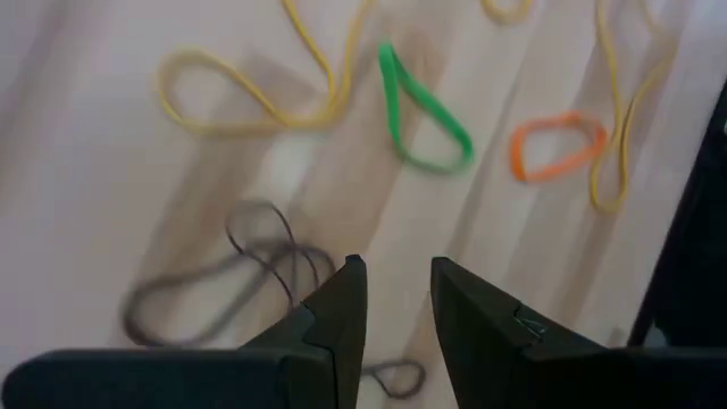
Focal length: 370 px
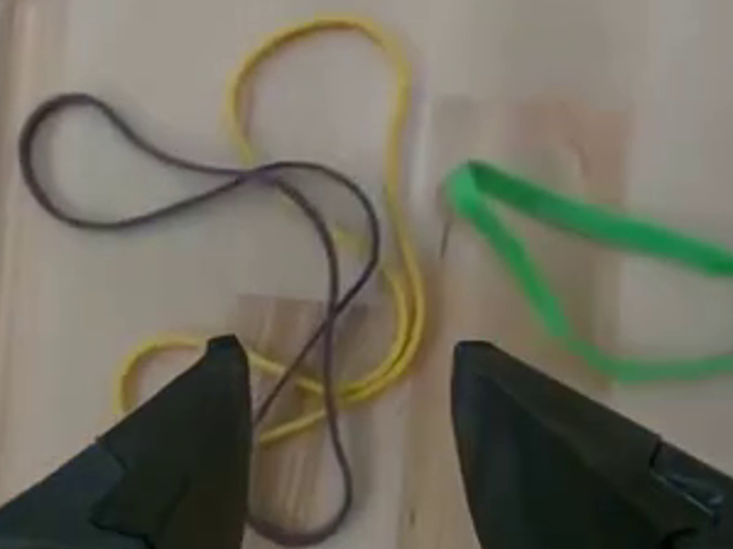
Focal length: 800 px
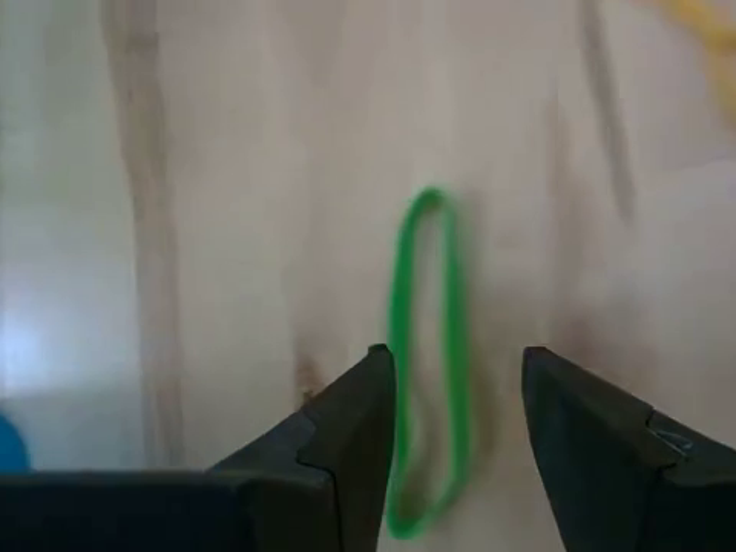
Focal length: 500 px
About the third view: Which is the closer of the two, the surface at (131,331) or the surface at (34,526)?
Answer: The surface at (34,526)
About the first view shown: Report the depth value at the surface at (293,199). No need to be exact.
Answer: Around 16 cm
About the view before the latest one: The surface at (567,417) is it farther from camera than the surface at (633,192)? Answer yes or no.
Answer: No
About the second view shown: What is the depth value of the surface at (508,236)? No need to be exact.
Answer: Around 18 cm
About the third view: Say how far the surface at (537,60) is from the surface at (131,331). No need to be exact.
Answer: Around 13 cm
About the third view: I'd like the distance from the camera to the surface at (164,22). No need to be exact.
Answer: Around 15 cm
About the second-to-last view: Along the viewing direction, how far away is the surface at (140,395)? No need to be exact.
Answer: Around 18 cm
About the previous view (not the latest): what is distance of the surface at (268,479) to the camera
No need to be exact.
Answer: Around 18 cm
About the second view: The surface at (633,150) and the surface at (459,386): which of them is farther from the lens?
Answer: The surface at (633,150)
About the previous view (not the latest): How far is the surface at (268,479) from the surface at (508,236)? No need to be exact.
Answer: Around 8 cm
